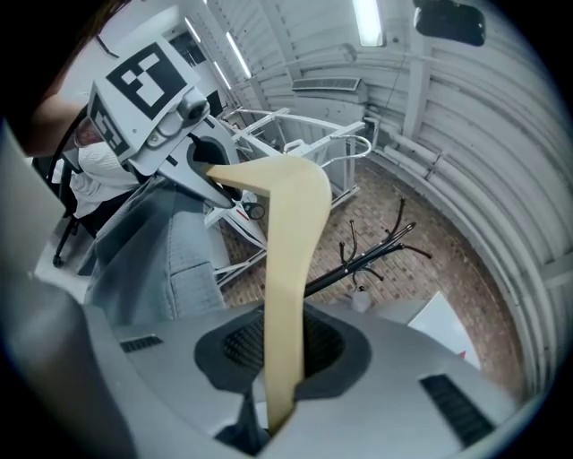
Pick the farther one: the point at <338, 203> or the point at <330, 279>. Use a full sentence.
Between the point at <338, 203> and the point at <330, 279>, the more distant from the lens is the point at <338, 203>.

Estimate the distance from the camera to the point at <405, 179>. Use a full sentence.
The distance from the camera to the point at <405, 179> is 110.9 cm.

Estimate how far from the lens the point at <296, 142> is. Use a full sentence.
Looking through the camera, the point at <296, 142> is about 88.3 cm away.

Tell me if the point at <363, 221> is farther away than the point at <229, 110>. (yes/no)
no

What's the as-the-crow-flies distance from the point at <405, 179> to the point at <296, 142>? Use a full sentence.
The distance from the point at <405, 179> to the point at <296, 142> is 119.3 cm.

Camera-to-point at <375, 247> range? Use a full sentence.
The point at <375, 247> sits 50.5 cm from the camera.

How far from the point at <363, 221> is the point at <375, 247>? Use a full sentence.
The Euclidean distance from the point at <375, 247> to the point at <363, 221> measures 65.5 cm.

